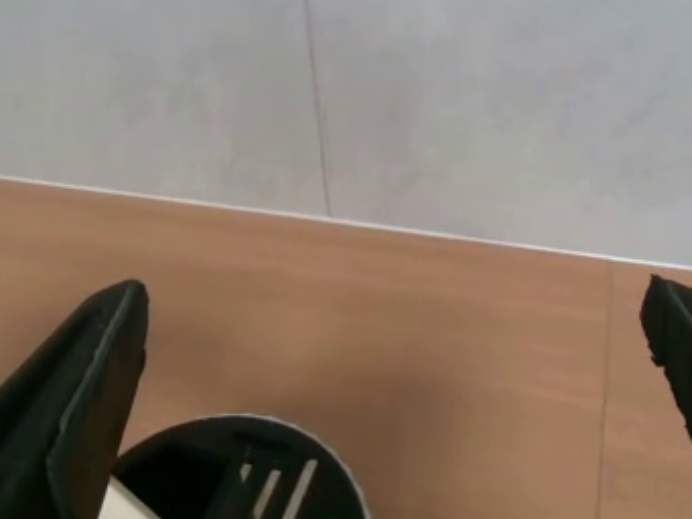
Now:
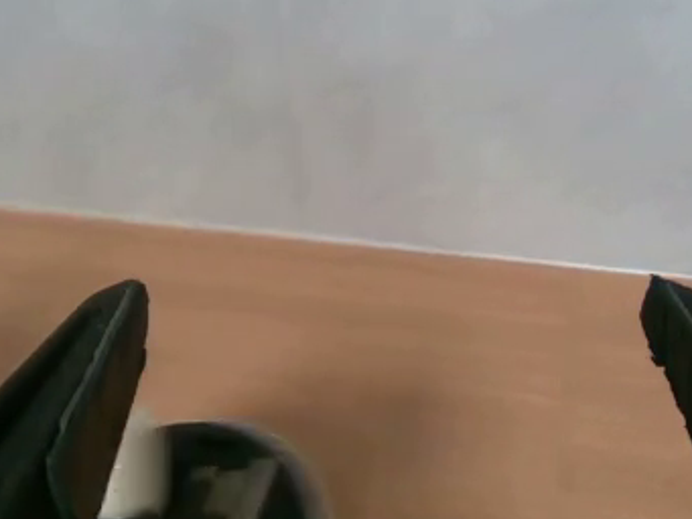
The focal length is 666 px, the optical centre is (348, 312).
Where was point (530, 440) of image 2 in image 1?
[563, 440]
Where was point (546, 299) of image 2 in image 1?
[579, 292]
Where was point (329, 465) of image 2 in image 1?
[354, 459]
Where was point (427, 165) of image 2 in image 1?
[461, 150]
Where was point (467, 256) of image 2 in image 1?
[498, 246]
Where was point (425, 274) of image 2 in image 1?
[452, 263]
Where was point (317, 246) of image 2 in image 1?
[341, 231]
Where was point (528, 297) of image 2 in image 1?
[560, 290]
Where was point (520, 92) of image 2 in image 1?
[565, 75]
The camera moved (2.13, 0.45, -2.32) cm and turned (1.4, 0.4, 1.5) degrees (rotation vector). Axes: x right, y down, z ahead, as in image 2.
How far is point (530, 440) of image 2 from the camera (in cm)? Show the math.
Same point in image 1: (563, 440)
Lens distortion: small
Without the rotation = (563, 440) rotated by (-1.4, -0.4, -1.5) degrees = (562, 451)
Disparity in x = 562 - 530 = 32 px
Pixels from centre = 562 - 348 = 214 px
Depth = (focal length * move right - pixels from centre * move ahead) / disparity = (666 * 2.13 - 214 * (-2.32)) / 32 = (1418.58 - (-496.48)) / 32 = 1915.06 / 32 = 59.8 cm
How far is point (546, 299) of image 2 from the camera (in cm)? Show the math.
Same point in image 1: (579, 292)
Lens distortion: small
Without the rotation = (579, 292) rotated by (-1.4, -0.4, -1.5) degrees = (573, 302)
Disparity in x = 573 - 546 = 27 px
Pixels from centre = 573 - 348 = 225 px
Depth = (focal length * move right - pixels from centre * move ahead) / disparity = (666 * 2.13 - 225 * (-2.32)) / 27 = (1418.58 - (-522)) / 27 = 1940.58 / 27 = 71.9 cm
